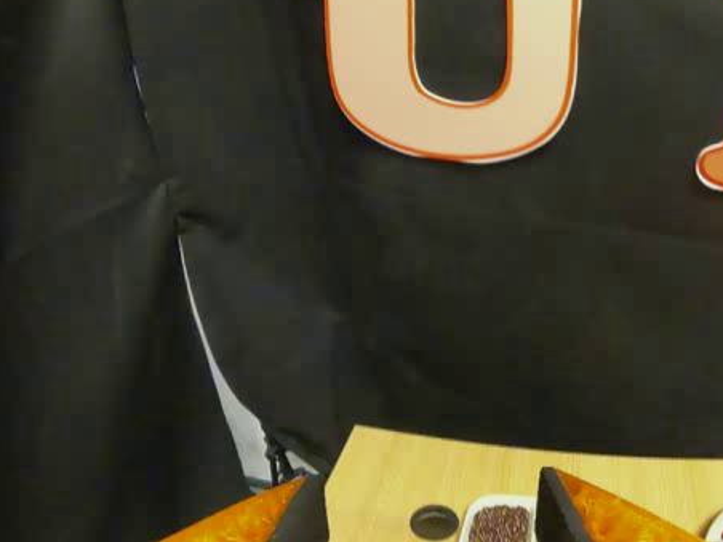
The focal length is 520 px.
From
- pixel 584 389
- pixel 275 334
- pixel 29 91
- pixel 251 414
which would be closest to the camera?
pixel 29 91

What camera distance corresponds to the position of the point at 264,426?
3.377 feet

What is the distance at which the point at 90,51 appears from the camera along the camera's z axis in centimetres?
58.2

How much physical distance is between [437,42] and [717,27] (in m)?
0.298

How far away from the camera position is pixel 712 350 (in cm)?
52.0

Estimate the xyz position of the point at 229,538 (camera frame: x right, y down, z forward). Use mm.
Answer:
(-36, 77, 112)

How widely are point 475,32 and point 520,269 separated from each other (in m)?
0.318

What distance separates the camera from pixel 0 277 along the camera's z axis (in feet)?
1.635

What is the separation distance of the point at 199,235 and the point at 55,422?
40.4cm

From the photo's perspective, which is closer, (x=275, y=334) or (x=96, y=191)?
(x=96, y=191)

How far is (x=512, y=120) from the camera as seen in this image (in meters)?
0.507

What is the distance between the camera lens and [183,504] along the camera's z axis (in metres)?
0.826

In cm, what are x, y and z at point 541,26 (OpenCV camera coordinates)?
(17.3, -28.3, 43.8)

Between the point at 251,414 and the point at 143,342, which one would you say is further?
the point at 251,414

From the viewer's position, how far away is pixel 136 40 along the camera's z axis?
65.5 centimetres

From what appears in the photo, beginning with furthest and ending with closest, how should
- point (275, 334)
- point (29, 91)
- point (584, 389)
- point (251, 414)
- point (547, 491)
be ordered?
point (251, 414) > point (275, 334) > point (584, 389) > point (29, 91) > point (547, 491)

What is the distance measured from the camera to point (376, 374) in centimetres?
80.7

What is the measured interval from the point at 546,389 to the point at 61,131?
0.768m

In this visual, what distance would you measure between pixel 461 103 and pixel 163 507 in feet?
2.821

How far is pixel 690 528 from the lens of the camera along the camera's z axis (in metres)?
0.427

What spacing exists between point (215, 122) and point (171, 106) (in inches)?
3.35

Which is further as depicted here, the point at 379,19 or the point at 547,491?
the point at 379,19

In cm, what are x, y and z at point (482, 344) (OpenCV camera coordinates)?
(16.3, 11.4, 67.5)
